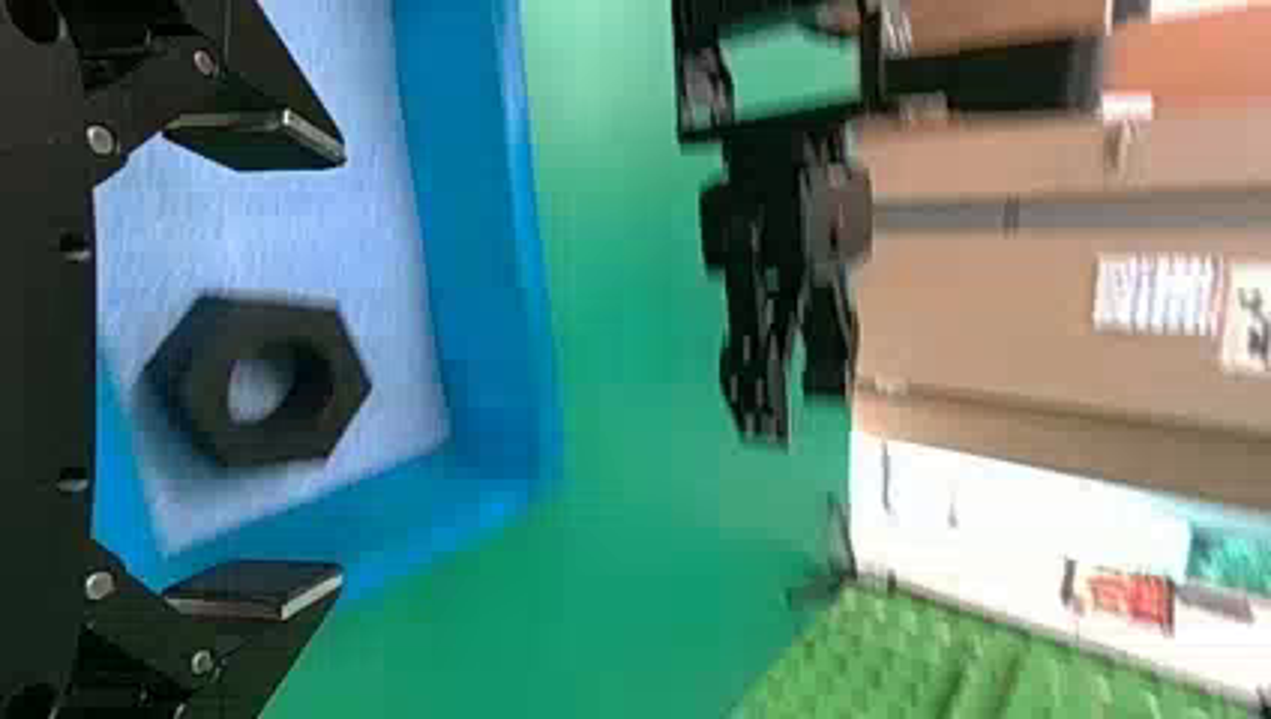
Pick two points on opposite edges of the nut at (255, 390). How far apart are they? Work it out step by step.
Actual span ≈ 9.0 cm
Opposite edges: (250, 469), (261, 299)
Span in the image = √((261 - 250)² + (469 - 299)²) = 170 px
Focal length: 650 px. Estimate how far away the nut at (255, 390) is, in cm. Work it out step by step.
Depth = focal length × actual span / span in the image = 650 × 9.0 / 170 = 34.4 cm
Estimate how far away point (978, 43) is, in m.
0.236
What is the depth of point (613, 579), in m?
0.639
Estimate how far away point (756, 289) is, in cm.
28.0
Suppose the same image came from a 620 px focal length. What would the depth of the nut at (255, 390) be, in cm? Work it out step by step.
Depth = focal length × actual span / span in the image = 620 × 9.0 / 170 = 32.8 cm
